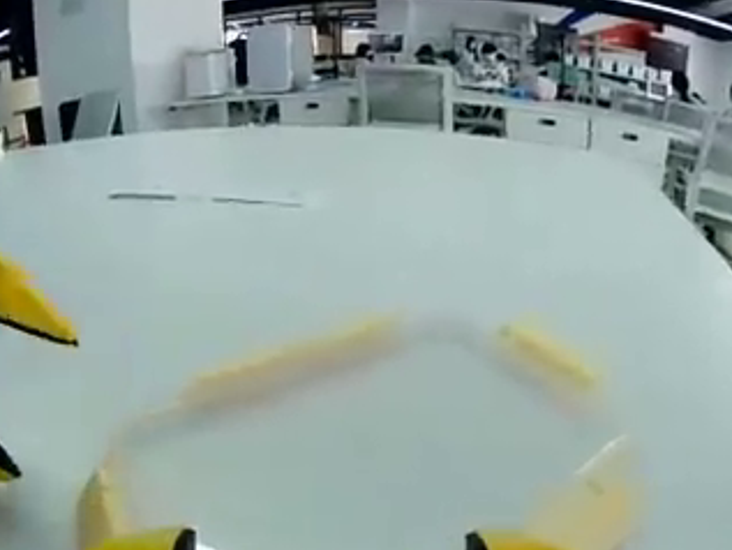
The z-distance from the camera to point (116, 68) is 108.9 inches.
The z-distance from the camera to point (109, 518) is 5.9 inches.
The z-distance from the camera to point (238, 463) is 7.3 inches.
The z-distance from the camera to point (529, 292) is 13.0 inches.
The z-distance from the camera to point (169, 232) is 17.5 inches.
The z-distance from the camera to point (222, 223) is 18.3 inches.
